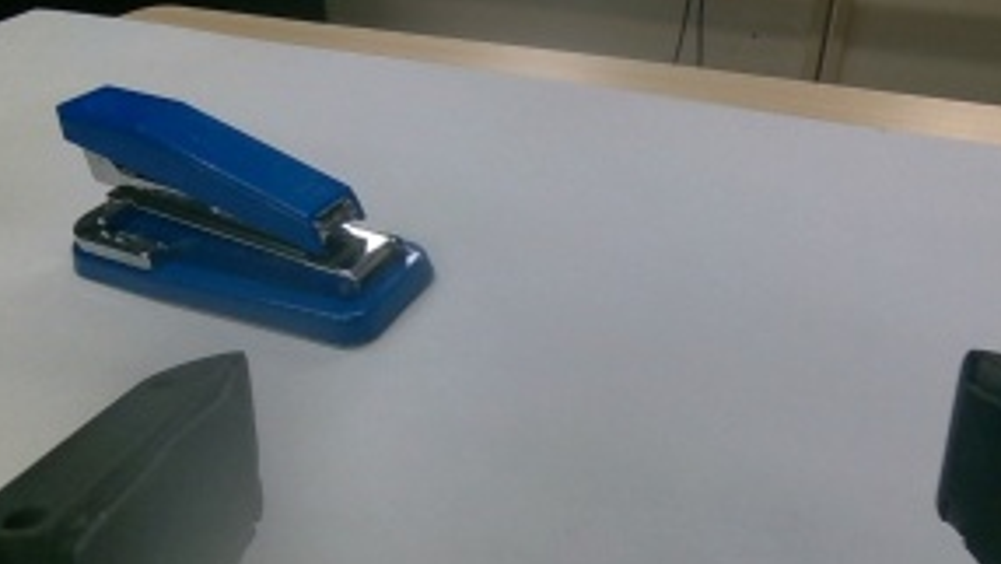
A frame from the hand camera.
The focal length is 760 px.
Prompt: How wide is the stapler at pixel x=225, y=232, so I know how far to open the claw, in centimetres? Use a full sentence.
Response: For the stapler at pixel x=225, y=232, the width is 5.8 cm.

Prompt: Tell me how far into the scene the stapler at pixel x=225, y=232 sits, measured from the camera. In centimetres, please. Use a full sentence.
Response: Seen from the camera, the stapler at pixel x=225, y=232 lies at a depth of 25.4 cm.

